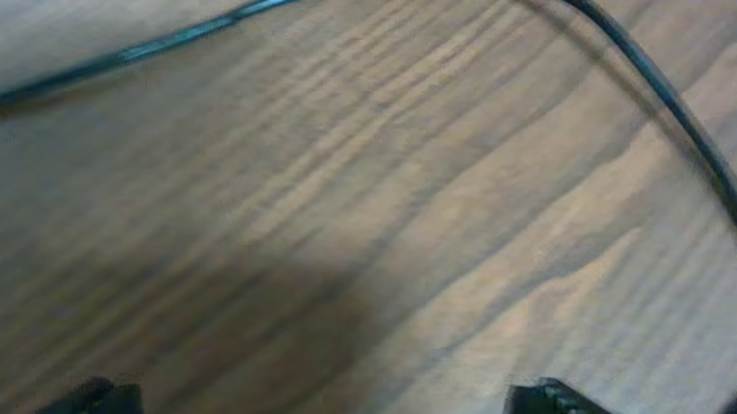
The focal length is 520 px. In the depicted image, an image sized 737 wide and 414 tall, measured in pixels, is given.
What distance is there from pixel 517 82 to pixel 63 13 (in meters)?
0.15

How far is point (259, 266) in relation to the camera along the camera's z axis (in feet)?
0.48

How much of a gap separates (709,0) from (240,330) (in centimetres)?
21.6

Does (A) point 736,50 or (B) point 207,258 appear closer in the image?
(B) point 207,258

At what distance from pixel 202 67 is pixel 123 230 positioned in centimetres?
6.0

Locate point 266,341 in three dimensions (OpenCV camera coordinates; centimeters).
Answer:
(-2.8, 3.7, 13.8)

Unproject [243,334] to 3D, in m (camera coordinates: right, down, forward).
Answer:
(-0.034, 0.035, 0.138)

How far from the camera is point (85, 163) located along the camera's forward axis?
0.488ft

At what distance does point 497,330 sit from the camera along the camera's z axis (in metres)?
0.15

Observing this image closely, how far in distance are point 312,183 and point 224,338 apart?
2.07 inches

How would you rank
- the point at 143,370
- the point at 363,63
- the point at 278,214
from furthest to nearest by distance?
1. the point at 363,63
2. the point at 278,214
3. the point at 143,370

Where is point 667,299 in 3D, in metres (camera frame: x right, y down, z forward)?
(0.090, 0.028, 0.163)

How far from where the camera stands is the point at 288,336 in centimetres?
14.0

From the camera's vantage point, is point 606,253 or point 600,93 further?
point 600,93

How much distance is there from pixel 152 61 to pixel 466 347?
0.433 feet

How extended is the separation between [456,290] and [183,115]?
9.9 cm

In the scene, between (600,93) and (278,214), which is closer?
(278,214)

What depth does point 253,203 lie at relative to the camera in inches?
6.01

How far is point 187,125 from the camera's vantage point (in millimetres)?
159

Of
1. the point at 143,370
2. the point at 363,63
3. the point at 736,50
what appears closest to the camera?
the point at 143,370

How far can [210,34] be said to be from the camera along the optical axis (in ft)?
0.57

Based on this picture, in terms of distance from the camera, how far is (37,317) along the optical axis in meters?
0.13

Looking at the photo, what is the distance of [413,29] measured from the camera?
0.19 meters
